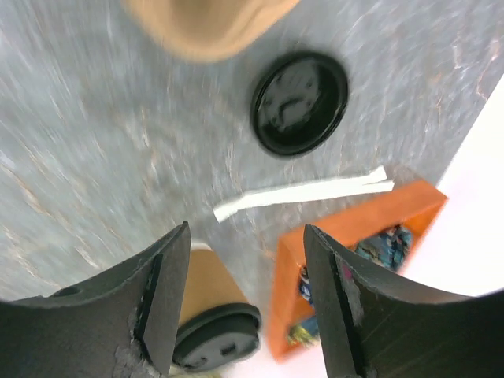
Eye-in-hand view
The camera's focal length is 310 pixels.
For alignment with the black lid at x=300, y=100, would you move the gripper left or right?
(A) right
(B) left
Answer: (A)
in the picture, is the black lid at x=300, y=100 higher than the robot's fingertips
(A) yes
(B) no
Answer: (A)
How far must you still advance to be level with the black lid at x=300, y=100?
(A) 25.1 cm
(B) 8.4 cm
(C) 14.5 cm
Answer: (C)
